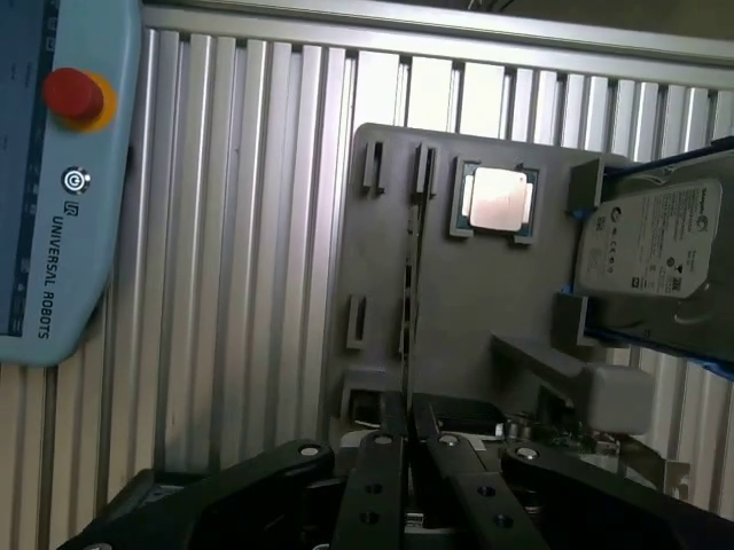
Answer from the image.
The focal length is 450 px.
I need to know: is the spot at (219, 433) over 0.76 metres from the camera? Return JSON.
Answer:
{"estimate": false}
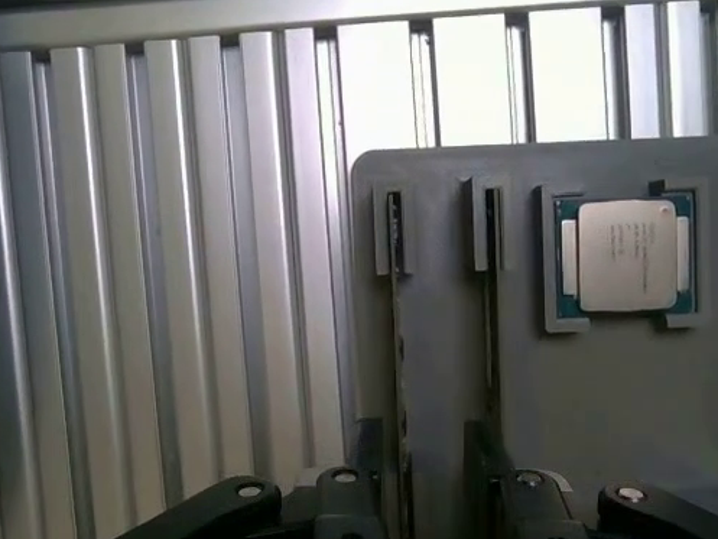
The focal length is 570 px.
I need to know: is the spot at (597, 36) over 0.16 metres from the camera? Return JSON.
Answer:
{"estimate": true}
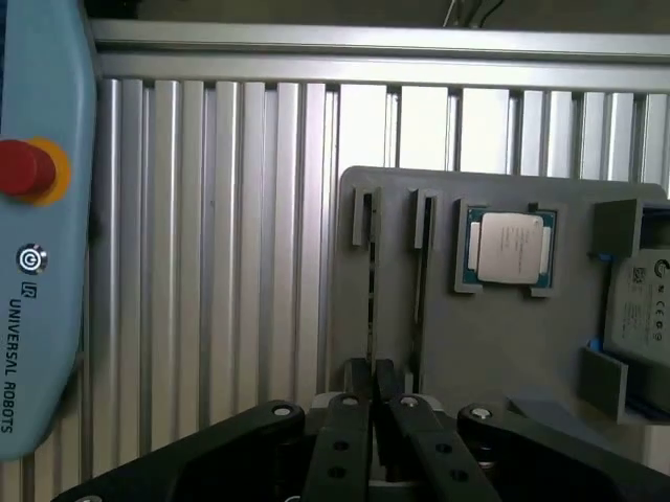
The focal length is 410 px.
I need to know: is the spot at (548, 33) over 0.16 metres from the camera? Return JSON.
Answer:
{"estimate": true}
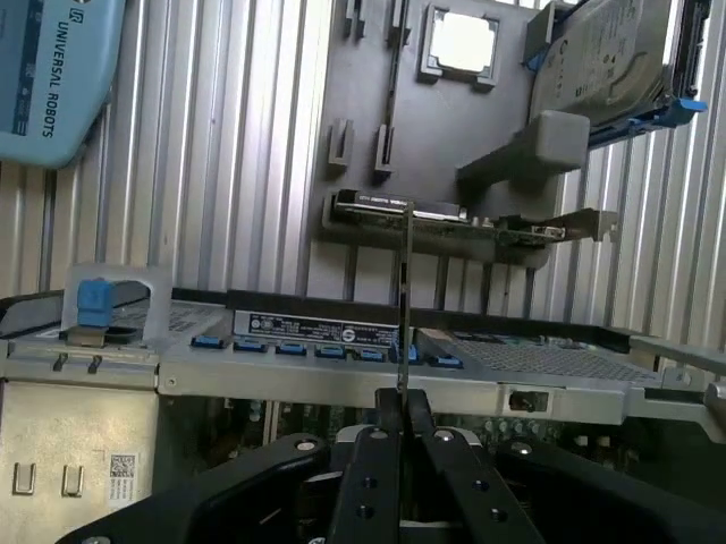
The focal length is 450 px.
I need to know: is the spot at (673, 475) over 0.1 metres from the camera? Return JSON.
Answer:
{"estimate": true}
